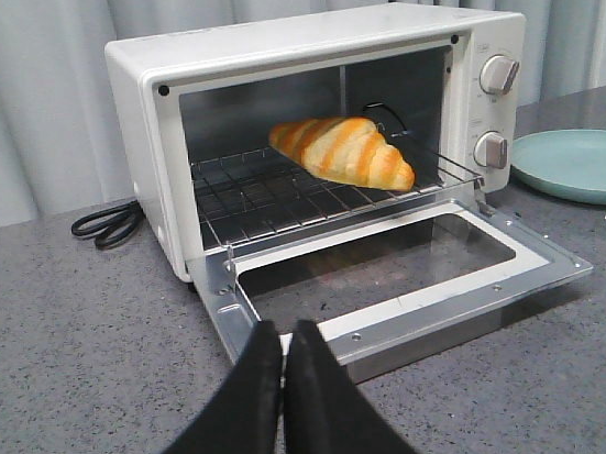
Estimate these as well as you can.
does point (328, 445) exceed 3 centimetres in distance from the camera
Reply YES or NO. YES
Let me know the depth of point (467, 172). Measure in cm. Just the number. 54.4
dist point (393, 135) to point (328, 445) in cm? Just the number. 55.7
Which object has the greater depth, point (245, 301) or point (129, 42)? point (129, 42)
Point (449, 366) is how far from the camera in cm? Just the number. 39.1
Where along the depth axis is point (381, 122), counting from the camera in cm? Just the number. 62.9
